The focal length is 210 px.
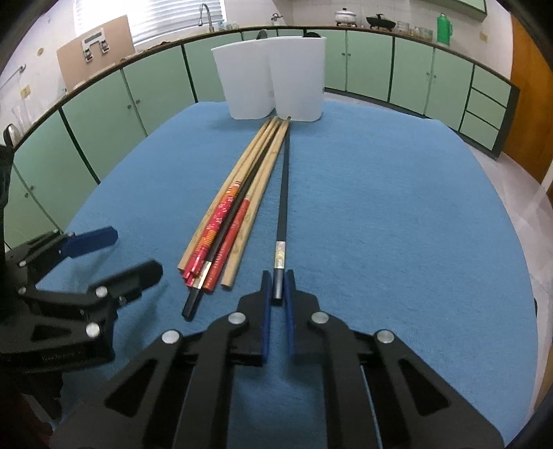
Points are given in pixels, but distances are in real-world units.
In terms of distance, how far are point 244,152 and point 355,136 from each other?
13.7 centimetres

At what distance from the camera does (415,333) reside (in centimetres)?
9.4

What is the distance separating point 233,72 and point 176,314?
0.28 m

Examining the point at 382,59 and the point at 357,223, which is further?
the point at 382,59

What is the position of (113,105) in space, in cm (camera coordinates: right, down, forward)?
(-98.0, -72.3, 82.5)

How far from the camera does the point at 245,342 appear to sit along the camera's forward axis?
69mm

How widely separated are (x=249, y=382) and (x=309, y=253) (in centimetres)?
8.9

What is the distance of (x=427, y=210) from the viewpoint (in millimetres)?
152

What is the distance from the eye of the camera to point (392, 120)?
0.27m

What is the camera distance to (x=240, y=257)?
0.455ft

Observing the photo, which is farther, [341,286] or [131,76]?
[131,76]

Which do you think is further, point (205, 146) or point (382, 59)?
point (382, 59)

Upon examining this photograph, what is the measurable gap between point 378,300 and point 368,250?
0.04m

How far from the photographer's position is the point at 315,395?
8.3 centimetres

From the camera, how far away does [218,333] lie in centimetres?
6.8

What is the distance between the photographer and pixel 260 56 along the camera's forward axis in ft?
0.67

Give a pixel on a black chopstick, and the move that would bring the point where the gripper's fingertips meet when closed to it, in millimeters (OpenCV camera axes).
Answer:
(194, 304), offset (-53, 12, -11)

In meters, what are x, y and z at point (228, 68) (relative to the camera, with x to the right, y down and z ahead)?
(-0.066, -0.211, 0.222)
